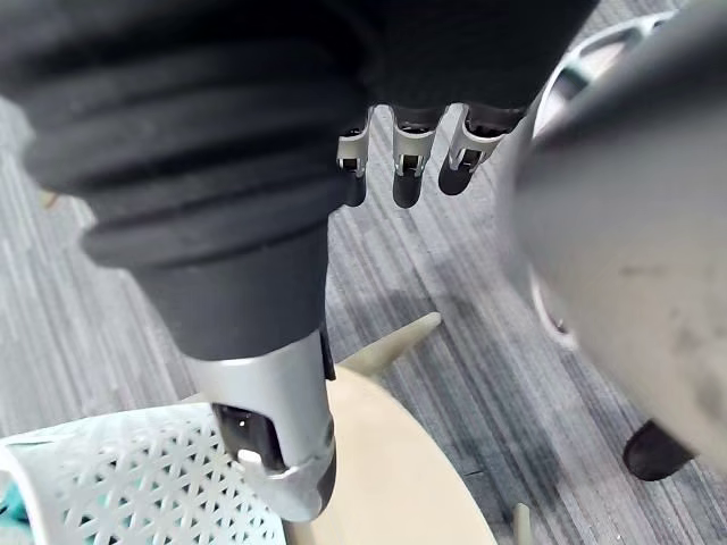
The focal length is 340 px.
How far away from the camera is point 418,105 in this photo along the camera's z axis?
6.8 cm

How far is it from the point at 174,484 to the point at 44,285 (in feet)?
4.205

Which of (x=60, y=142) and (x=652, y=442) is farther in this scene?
(x=652, y=442)

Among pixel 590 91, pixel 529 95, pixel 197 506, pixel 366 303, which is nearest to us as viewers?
pixel 529 95

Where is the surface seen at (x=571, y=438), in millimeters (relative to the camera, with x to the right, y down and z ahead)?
(369, 259, 580)

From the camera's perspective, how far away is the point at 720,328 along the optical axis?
0.324ft

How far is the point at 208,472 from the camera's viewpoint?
8.42 inches

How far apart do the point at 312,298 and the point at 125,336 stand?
111.7 cm

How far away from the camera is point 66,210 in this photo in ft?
3.533

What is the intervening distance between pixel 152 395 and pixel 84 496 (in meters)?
0.904

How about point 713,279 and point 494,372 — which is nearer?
point 713,279

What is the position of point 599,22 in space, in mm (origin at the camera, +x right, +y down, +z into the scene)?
(407, -436, 561)

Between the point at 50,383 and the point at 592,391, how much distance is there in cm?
145.5

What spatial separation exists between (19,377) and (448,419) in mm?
1384

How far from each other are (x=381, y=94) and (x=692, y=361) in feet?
0.440

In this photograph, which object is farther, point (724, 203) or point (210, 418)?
point (210, 418)

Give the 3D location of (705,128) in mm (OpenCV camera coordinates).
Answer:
(89, -39, 84)

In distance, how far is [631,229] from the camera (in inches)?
4.34

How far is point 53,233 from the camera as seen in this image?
1096 mm

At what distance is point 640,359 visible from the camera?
131 mm

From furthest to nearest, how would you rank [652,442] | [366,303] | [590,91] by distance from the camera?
[366,303], [652,442], [590,91]

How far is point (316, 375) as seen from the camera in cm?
7.1

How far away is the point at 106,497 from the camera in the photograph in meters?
0.162
